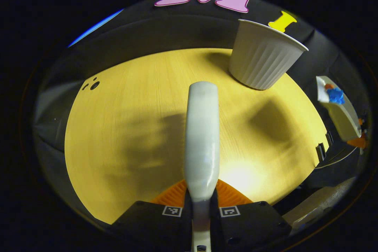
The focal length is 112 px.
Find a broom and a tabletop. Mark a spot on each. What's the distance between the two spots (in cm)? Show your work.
Broom: at (201, 140), depth ≈ 9.6 cm
Tabletop: at (123, 122), depth ≈ 18.2 cm
Gap across the image ≈ 15.3 cm
Depth gap = 18.2 − 9.6 = 8.6 cm
Straight-line distance = √(gap across the image² + depth gap²) = √(15.3² + 8.6²) = 17.6 cm
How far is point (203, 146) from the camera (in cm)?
9.5
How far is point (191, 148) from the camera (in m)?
0.10
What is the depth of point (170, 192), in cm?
9.1
